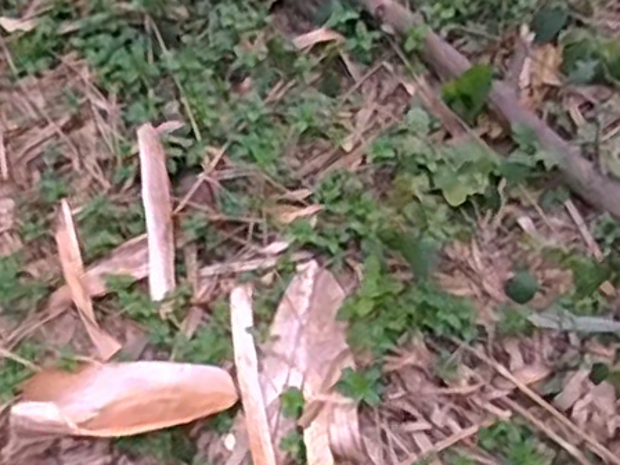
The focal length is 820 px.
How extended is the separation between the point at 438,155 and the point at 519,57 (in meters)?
0.371

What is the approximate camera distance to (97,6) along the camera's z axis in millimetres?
2050

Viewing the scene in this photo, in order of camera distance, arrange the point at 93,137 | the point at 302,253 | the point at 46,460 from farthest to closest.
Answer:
1. the point at 93,137
2. the point at 302,253
3. the point at 46,460

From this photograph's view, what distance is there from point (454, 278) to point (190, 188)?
58.4 centimetres

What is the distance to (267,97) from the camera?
6.073 feet

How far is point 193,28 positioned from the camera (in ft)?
6.409

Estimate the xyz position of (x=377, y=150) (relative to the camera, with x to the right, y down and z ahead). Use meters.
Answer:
(0.147, -0.180, 1.789)

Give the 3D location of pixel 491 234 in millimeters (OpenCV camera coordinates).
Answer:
(391, 4, 1750)

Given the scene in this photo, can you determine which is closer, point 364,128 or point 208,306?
point 208,306

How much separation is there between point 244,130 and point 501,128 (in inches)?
22.17

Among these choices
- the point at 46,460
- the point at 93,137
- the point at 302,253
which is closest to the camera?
the point at 46,460

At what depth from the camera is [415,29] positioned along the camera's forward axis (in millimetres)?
1912

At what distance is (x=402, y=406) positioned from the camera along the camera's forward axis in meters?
1.546

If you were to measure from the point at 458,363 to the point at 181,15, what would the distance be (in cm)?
109.4

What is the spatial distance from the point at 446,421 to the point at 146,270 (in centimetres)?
67.2

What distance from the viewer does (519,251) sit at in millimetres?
1691

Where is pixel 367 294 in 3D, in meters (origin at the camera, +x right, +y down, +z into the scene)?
(0.112, 0.120, 1.594)

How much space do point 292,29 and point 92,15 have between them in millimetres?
498

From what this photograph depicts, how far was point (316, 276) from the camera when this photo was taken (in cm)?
165.6

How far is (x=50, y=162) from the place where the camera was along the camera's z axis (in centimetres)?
184.8

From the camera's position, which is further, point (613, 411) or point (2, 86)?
point (2, 86)

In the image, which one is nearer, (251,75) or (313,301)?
(313,301)

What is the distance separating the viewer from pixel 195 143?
1.766 meters
